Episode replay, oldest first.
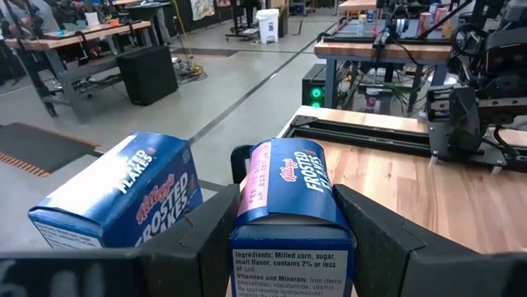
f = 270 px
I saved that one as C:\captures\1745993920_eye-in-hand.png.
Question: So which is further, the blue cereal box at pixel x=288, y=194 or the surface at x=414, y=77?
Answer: surface at x=414, y=77

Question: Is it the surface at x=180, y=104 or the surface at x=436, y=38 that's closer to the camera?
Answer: surface at x=436, y=38

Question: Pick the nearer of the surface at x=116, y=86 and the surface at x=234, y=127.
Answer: surface at x=234, y=127

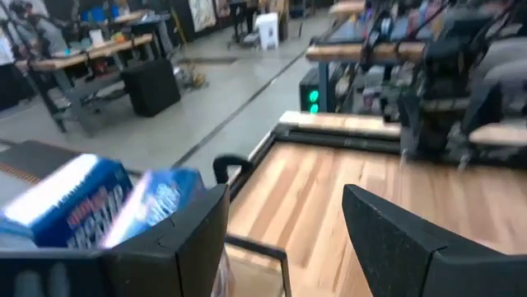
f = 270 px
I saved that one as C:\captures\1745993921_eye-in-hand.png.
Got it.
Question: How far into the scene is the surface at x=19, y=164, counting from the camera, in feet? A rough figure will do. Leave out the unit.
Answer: 9

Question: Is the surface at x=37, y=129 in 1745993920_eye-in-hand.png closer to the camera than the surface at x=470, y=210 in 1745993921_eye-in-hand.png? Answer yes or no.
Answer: No

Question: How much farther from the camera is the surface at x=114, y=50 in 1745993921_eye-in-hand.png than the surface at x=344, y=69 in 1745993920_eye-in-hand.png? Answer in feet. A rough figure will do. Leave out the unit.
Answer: 2

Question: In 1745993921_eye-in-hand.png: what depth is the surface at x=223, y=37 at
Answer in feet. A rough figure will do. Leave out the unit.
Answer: 23

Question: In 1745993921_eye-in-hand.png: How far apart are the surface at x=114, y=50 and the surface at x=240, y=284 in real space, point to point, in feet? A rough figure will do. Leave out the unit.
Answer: 12

